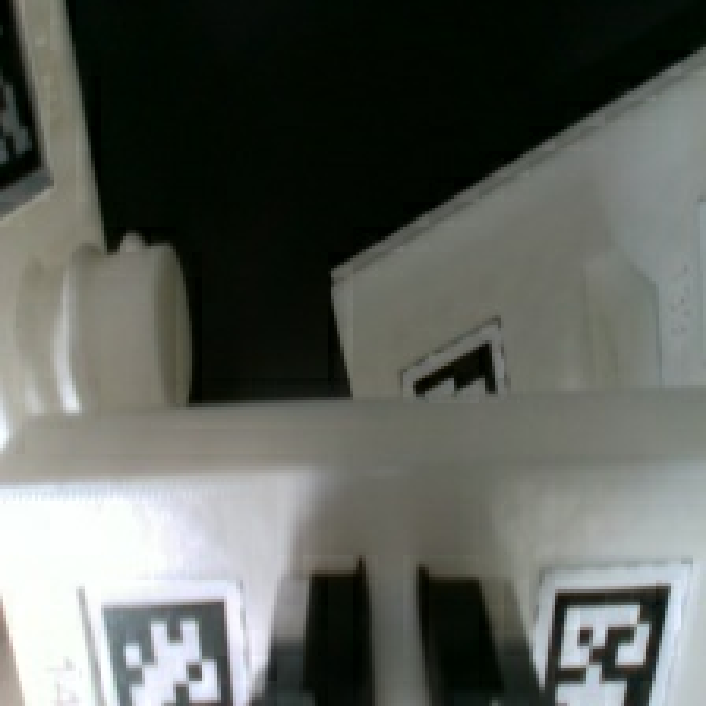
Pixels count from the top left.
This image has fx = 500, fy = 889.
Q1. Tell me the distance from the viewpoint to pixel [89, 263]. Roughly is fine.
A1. approx. 92 mm

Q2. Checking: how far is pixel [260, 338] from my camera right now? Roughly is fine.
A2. approx. 133 mm

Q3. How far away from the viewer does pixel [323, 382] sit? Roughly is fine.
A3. approx. 136 mm

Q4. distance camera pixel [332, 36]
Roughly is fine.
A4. approx. 118 mm

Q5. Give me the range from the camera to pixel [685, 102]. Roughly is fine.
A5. approx. 119 mm

